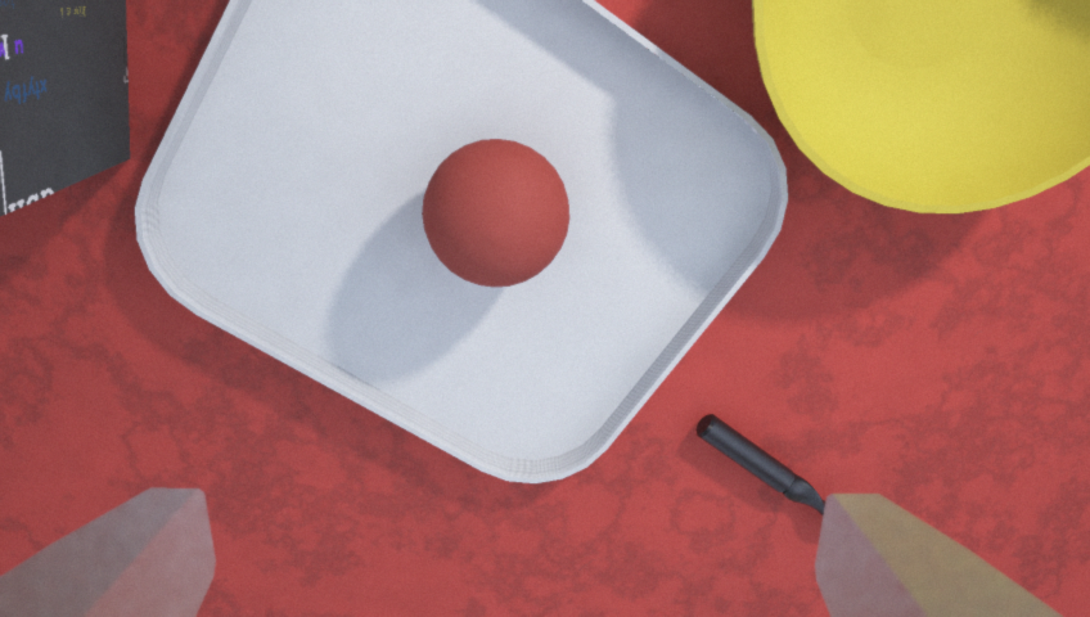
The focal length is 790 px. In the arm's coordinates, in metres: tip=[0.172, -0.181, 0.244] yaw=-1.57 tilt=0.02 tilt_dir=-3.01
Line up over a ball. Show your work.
Ball: pixel (495, 212)
Where the gripper would land: (527, 197)
Gap right in the picture ≈ -0.012 m
Gap up in the picture ≈ -0.005 m
Picture right, in the arm's axes = (cos(yaw), sin(yaw)) = (cos(-1.57), sin(-1.57)) = (0.001, -1.000)
Picture up, in the arm's axes = (-sin(yaw), cos(yaw)) = (1.000, 0.001)
Move = gap right · picture right + gap up · picture up = -0.012 · (0.001, -1.000) + (-0.005) · (1.000, 0.001) = (-0.005, 0.012) m
Target = tip + move = (0.172, -0.181) + (-0.005, 0.012) = (0.167, -0.169) m
Distance to move = √((-0.005)² + 0.012²) = 0.013 m
Lined up already (within 0.02 m)? 0.013 < 0.02, so yes
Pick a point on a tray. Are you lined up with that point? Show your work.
Tray: pixel (351, 264)
Where the gripper would land: (527, 197)
Gap right in the picture ≈ -0.077 m
Gap up in the picture ≈ -0.044 m
Picture right, in the arm's axes = (cos(yaw), sin(yaw)) = (cos(-1.57), sin(-1.57)) = (0.001, -1.000)
Picture up, in the arm's axes = (-sin(yaw), cos(yaw)) = (1.000, 0.001)
Move = gap right · picture right + gap up · picture up = -0.077 · (0.001, -1.000) + (-0.044) · (1.000, 0.001) = (-0.044, 0.077) m
Target = tip + move = (0.172, -0.181) + (-0.044, 0.077) = (0.128, -0.104) m
Distance to move = √((-0.044)² + 0.077²) = 0.089 m
Lined up (within 0.02 m)? 0.089 ≥ 0.02, so no
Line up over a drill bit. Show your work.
Drill bit: pixel (759, 462)
Where the gripper would land: (527, 197)
Gap right in the picture ≈ 0.110 m
Gap up in the picture ≈ -0.137 m
Picture right, in the arm's axes = (cos(yaw), sin(yaw)) = (cos(-1.57), sin(-1.57)) = (0.001, -1.000)
Picture up, in the arm's axes = (-sin(yaw), cos(yaw)) = (1.000, 0.001)
Move = gap right · picture right + gap up · picture up = 0.110 · (0.001, -1.000) + (-0.137) · (1.000, 0.001) = (-0.137, -0.110) m
Target = tip + move = (0.172, -0.181) + (-0.137, -0.110) = (0.035, -0.291) m
Distance to move = √((-0.137)² + (-0.110)²) = 0.176 m
Lined up already (within 0.02 m)? 0.176 ≥ 0.02, so no
